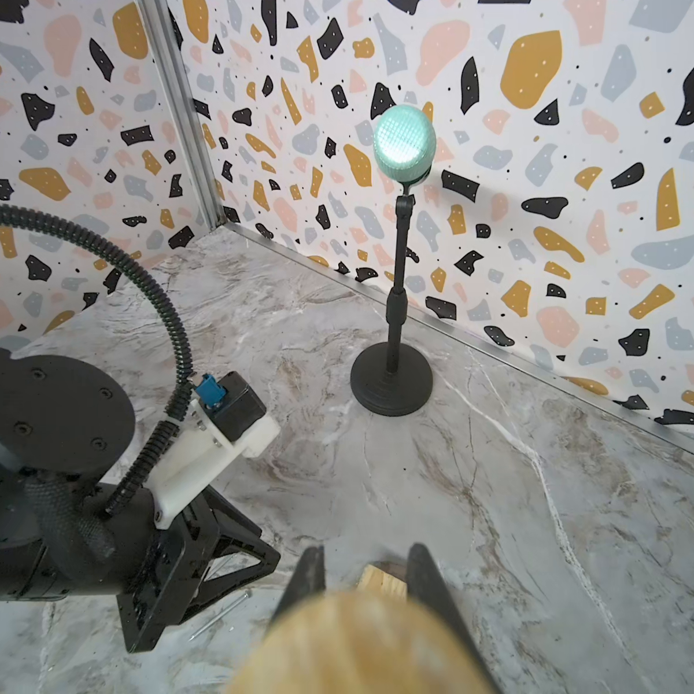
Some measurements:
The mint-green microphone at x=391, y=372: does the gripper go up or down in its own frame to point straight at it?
down
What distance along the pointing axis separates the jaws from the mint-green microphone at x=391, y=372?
roughly 39.7 cm
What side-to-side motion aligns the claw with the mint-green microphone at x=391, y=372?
3.1 cm to the right
